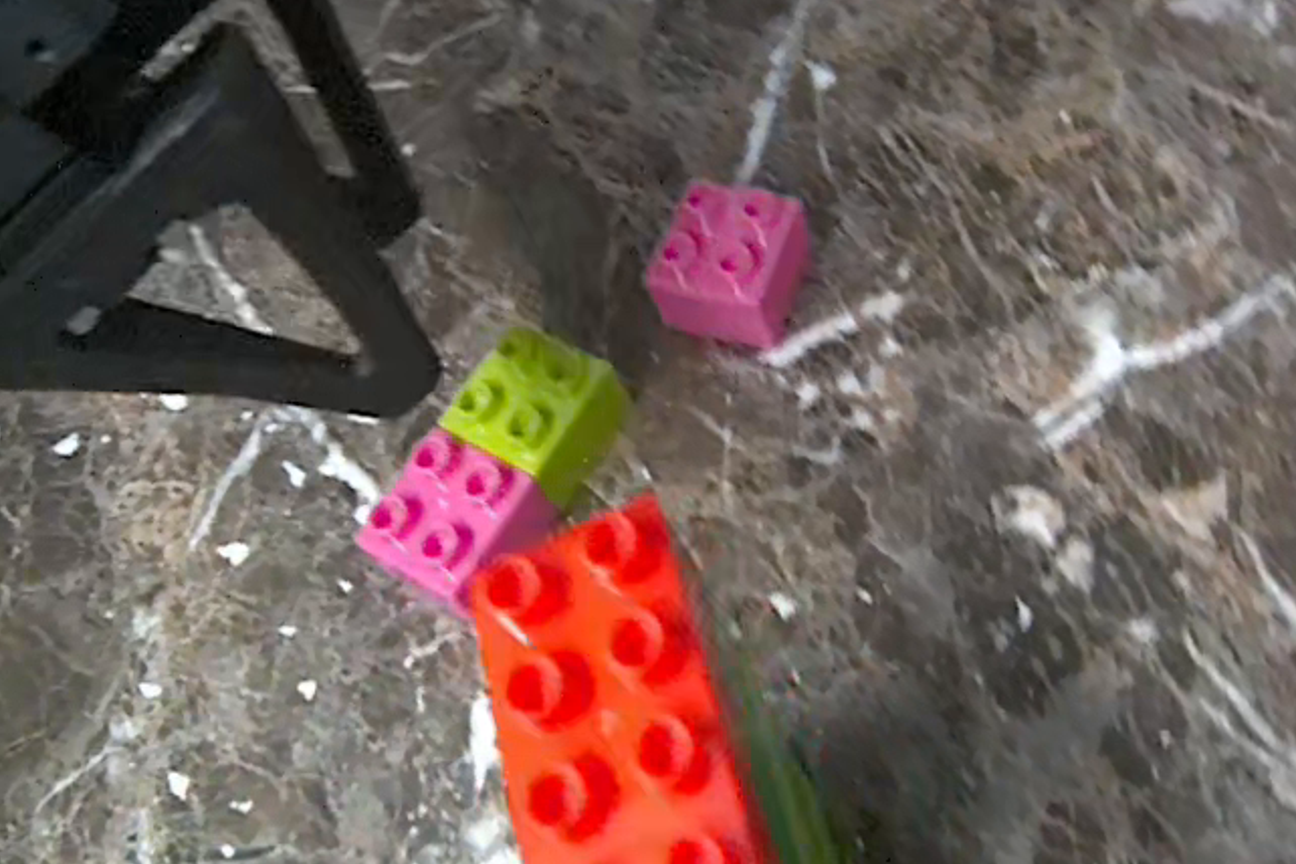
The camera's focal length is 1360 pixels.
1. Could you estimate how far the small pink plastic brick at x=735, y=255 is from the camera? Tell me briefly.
Its depth is about 33.5 centimeters.
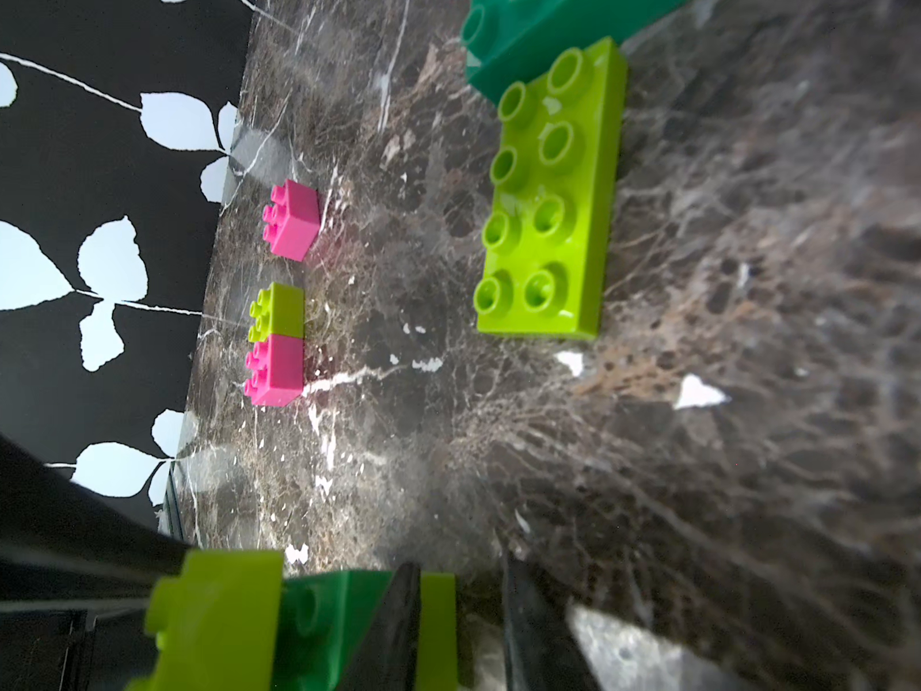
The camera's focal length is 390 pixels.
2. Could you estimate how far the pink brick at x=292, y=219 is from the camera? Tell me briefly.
Its depth is about 22.9 centimeters.
